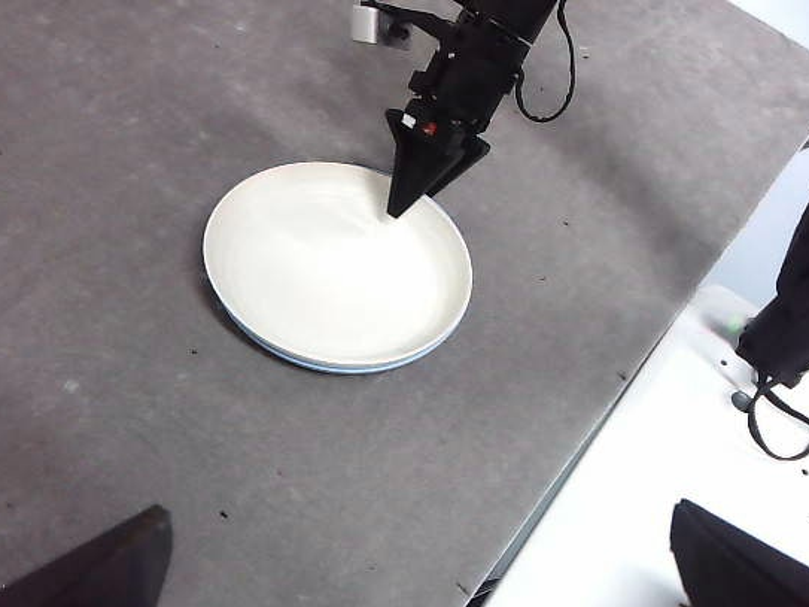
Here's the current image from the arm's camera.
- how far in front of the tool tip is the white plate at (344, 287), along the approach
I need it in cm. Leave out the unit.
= 40.5
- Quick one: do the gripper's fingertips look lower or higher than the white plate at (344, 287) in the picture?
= lower
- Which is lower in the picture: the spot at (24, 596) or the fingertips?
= the spot at (24, 596)
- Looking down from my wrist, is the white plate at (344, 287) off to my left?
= yes
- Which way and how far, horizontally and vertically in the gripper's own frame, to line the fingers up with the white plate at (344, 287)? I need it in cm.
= left by 6.2 and down by 6.0
